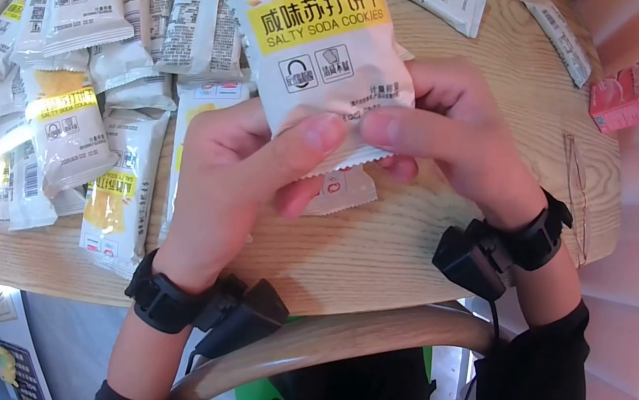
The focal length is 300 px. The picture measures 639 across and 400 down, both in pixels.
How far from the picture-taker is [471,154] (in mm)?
111

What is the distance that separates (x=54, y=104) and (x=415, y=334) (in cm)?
33.2

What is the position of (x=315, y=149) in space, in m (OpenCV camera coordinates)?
(-0.001, -0.019, 0.113)

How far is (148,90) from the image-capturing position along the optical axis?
189 mm

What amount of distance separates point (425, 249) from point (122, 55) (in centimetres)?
26.8

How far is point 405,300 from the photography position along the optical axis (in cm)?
22.4

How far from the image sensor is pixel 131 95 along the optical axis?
188mm

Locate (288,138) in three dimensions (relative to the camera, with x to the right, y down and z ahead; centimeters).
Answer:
(-1.2, -2.3, 11.3)

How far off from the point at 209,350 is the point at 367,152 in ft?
0.553

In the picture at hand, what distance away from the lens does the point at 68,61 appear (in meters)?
0.143

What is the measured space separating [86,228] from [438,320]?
0.309m

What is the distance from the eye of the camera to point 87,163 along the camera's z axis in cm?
16.2

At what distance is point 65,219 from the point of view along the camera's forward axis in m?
0.199

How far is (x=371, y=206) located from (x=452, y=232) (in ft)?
0.208

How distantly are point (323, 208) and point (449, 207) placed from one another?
10.3 cm

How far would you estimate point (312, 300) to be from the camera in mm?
218

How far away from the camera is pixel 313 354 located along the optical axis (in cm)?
22.2

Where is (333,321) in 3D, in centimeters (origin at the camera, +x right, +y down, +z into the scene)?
(1.6, 10.4, 24.7)
